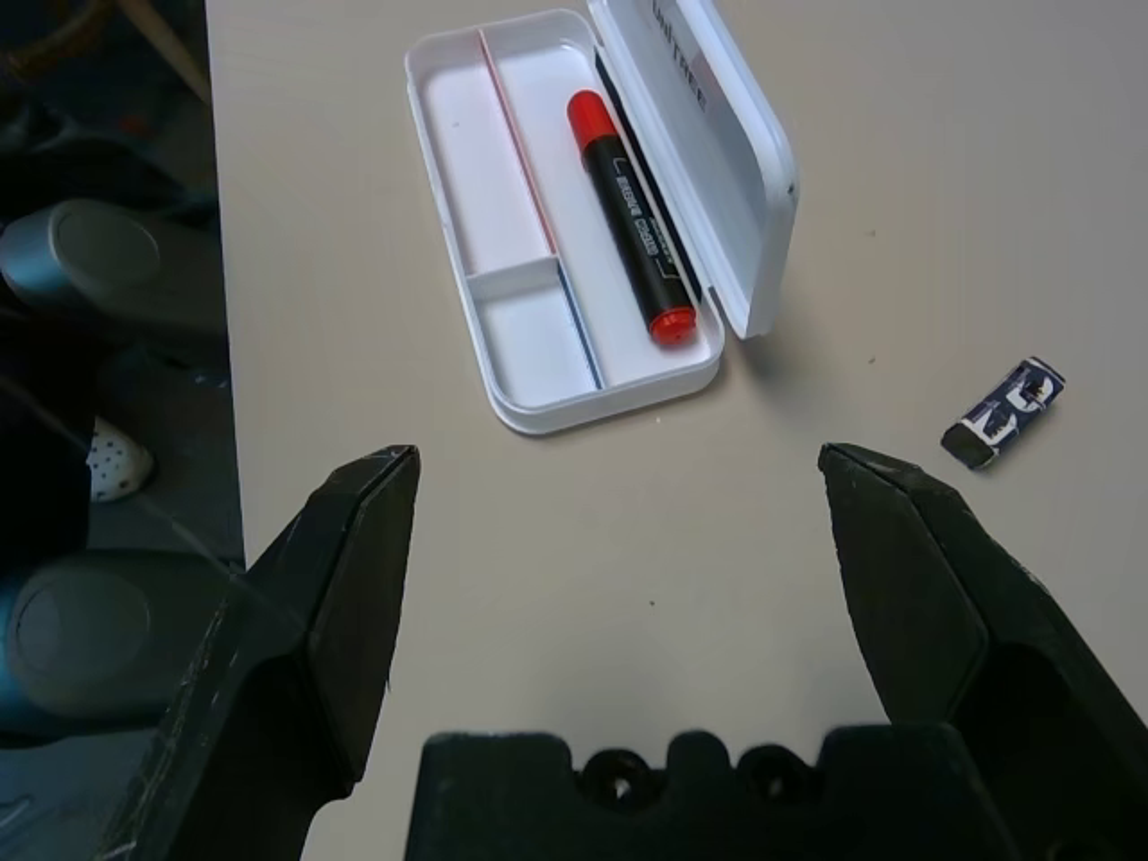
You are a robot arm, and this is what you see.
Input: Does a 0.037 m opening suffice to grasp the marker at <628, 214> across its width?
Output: yep
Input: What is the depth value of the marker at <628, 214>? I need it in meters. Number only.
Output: 0.27
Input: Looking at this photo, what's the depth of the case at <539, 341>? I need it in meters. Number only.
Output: 0.26
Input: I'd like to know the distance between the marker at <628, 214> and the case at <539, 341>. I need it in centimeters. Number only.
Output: 6
